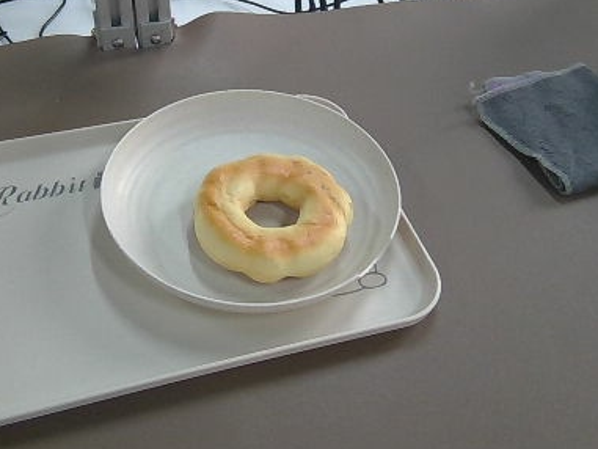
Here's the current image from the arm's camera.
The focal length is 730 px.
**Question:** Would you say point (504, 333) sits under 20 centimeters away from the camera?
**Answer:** No.

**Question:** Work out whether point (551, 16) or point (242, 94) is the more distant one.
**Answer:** point (551, 16)

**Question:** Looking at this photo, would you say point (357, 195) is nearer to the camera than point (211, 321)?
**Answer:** No.

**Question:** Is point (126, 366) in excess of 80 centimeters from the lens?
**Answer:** No.

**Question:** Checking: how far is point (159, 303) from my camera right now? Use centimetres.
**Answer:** 45.1

